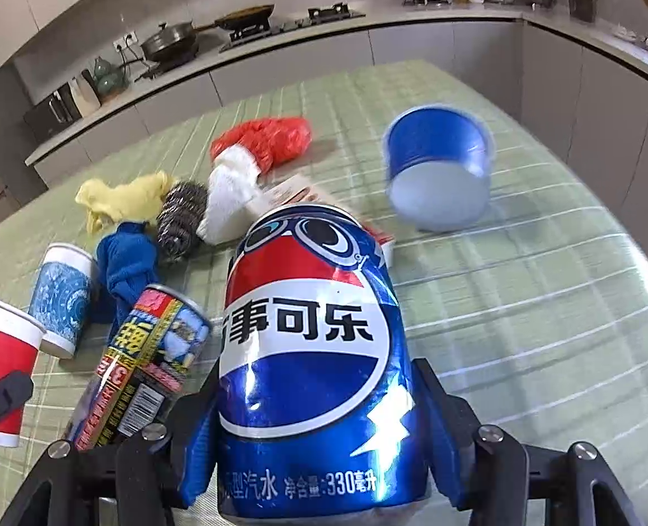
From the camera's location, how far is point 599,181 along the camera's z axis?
3.798 ft

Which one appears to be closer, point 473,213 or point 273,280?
point 273,280

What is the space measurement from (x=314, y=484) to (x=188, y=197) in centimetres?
27.0

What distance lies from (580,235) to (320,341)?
23.6cm

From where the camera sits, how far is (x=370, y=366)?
0.089 meters

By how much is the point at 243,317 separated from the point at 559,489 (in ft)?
0.330

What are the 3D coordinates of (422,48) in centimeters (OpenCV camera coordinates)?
(47.9, -103.9, 138.3)

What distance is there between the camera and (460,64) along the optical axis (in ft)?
4.734

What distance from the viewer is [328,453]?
74mm

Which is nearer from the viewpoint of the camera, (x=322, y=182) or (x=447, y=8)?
(x=322, y=182)

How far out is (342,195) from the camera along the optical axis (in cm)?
29.9

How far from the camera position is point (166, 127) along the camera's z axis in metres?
1.532

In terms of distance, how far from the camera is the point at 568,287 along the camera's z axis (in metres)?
0.187

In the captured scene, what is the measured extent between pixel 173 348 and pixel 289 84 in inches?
61.46

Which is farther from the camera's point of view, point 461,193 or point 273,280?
point 461,193

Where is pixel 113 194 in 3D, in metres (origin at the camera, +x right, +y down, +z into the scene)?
(-0.235, -0.079, 0.329)

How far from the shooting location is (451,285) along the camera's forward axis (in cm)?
21.2

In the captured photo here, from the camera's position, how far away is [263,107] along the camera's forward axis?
506 mm

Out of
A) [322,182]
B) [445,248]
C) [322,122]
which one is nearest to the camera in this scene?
[445,248]

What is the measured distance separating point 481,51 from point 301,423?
74.89 inches

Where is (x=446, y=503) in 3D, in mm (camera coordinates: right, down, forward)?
(59, 114, 127)

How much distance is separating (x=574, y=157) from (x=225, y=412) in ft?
6.001

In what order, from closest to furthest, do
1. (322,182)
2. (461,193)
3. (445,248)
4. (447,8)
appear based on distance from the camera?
(461,193)
(445,248)
(322,182)
(447,8)
